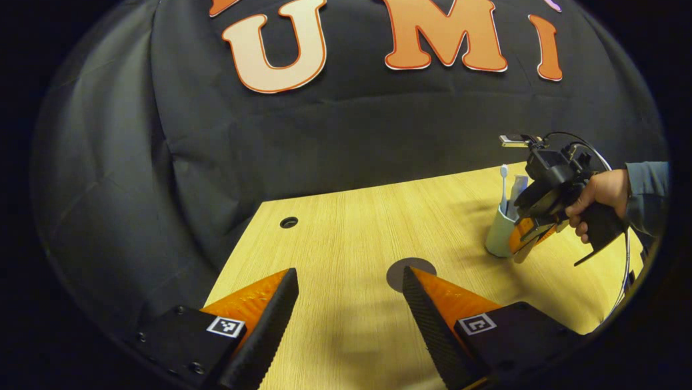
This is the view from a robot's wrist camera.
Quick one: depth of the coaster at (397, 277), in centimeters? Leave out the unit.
38.3
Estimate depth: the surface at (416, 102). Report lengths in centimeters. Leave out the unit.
52.2
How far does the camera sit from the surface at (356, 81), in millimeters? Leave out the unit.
493
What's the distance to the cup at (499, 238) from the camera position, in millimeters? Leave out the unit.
325
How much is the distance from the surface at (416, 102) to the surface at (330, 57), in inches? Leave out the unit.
10.9
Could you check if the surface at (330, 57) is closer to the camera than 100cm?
Yes.
